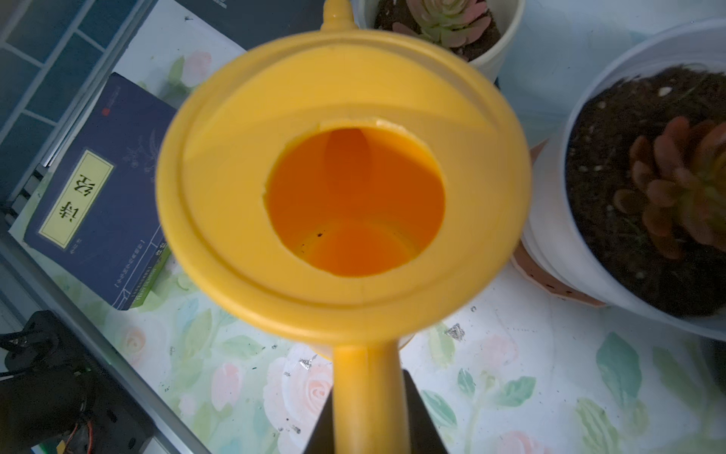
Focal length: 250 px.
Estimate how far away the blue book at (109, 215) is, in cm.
23.6
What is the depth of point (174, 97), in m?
0.308
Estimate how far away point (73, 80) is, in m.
0.361
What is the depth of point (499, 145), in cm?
6.4
